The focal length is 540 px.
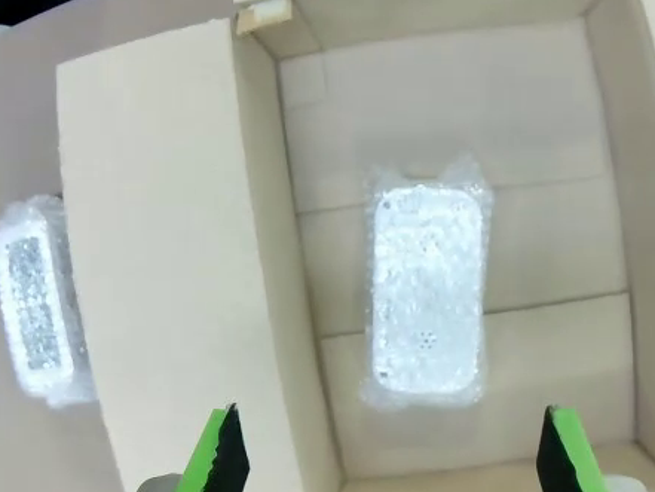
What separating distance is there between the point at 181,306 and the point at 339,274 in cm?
13.6

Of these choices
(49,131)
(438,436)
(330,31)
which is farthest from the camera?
(49,131)

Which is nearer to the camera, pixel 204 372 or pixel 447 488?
pixel 204 372

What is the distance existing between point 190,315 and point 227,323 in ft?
0.076

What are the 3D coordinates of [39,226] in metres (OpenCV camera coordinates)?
(-0.235, -0.017, 0.397)

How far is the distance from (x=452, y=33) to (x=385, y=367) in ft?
0.832

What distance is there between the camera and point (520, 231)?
38.5cm

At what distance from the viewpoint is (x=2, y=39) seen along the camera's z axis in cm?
45.8

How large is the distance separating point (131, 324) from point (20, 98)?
0.982 ft

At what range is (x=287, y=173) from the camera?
40.5cm

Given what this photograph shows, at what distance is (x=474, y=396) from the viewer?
1.150 feet

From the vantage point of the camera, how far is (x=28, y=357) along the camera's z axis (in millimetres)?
407

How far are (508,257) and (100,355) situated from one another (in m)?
0.294

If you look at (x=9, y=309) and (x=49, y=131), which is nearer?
(x=9, y=309)

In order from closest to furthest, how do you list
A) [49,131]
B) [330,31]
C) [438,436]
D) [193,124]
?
[193,124] < [330,31] < [438,436] < [49,131]

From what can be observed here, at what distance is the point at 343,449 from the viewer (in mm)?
414

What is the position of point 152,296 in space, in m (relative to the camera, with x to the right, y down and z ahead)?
(-0.106, 0.030, 0.312)

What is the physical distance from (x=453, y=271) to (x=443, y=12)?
0.182 metres

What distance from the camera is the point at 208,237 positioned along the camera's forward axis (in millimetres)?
310

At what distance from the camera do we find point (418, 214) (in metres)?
0.346

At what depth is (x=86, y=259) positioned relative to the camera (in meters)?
0.312

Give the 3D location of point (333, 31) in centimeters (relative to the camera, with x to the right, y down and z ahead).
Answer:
(0.3, -15.5, 37.0)
